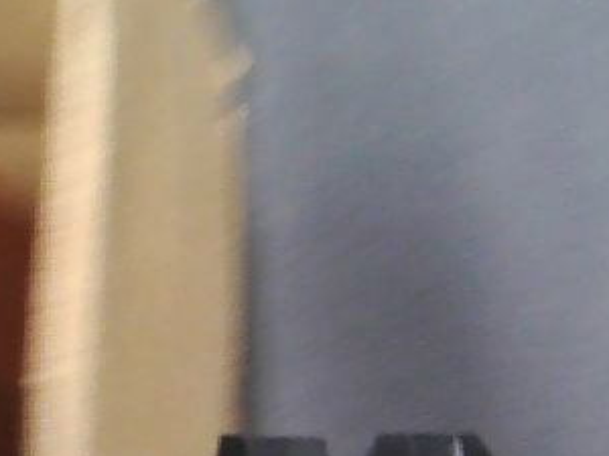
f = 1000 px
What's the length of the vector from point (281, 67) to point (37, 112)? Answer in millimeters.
105 mm
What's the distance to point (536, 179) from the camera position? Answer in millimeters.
405 mm
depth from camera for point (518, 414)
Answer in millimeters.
378 mm
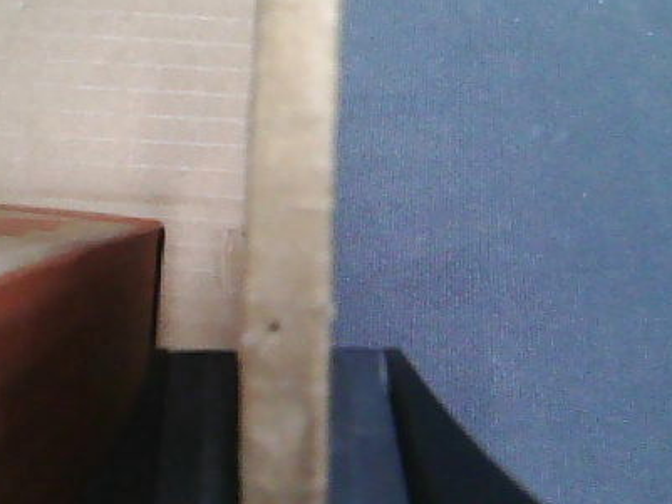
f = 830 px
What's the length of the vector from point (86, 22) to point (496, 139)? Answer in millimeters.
348 mm
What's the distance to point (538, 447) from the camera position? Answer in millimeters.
453 mm
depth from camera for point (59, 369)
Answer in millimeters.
138 mm
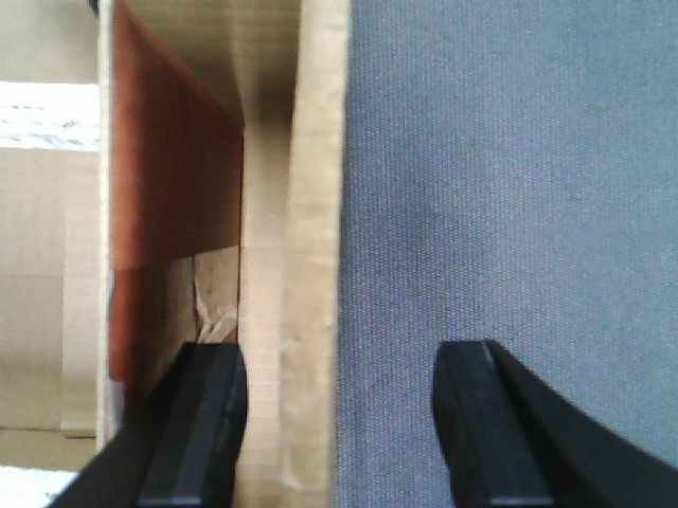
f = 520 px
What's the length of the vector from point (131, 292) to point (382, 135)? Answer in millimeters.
187 mm
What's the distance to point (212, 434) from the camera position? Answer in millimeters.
84 mm
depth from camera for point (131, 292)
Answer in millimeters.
111 mm
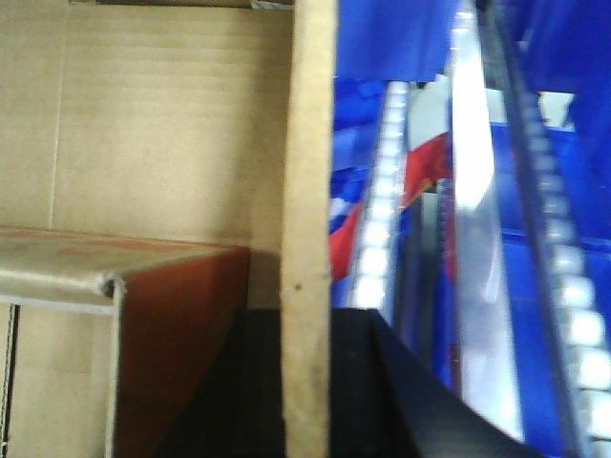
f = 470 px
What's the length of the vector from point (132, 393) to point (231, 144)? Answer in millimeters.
147 mm
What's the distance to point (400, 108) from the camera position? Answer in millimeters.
631 mm
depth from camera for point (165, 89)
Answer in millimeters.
275 mm
